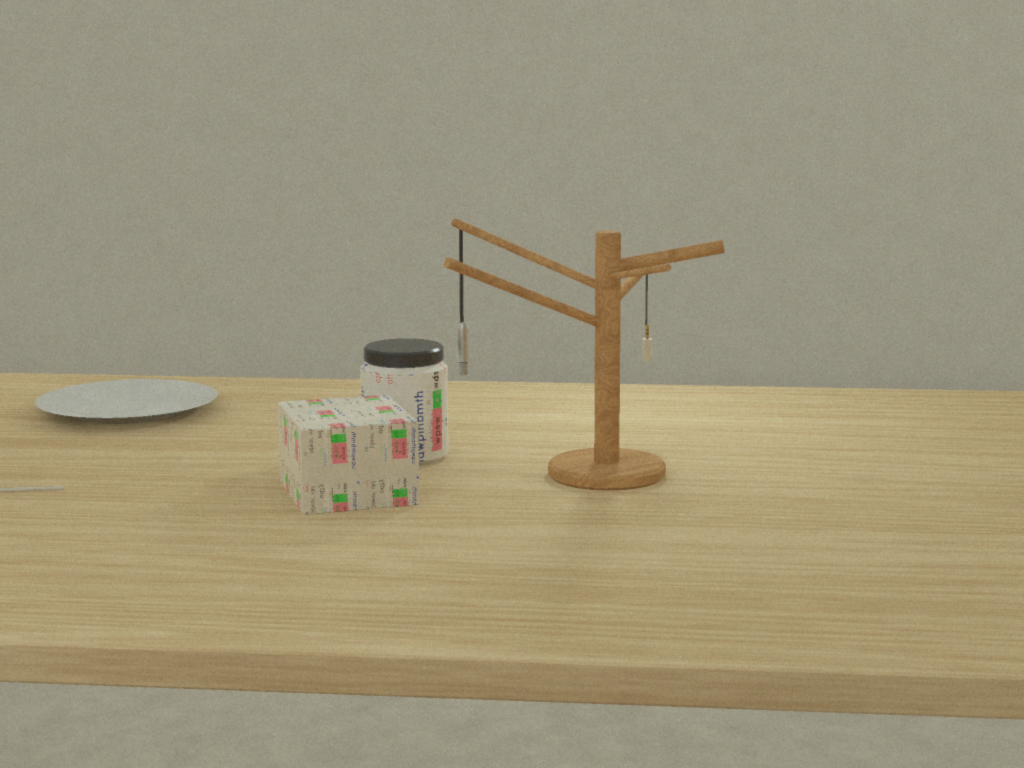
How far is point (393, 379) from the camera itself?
166.8 centimetres

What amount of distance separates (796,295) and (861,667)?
4116 mm

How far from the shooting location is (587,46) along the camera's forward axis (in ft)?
16.77

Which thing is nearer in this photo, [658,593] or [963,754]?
[658,593]

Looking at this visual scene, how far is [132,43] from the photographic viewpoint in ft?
17.03

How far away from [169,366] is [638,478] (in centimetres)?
394.9

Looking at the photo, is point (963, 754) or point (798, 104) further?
point (798, 104)

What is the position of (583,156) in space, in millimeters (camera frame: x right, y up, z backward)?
(207, 657, -5179)

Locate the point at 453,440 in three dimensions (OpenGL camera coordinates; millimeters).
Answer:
(-58, -56, -1792)

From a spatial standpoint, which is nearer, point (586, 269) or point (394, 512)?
point (394, 512)

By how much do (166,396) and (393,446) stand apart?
1.677 ft

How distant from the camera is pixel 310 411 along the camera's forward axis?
1585 mm

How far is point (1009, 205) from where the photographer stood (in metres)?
5.13

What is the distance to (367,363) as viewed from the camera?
169.1 cm

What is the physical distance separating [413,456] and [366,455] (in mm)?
42

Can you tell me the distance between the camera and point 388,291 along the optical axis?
5296mm

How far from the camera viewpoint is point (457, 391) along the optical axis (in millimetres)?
2017
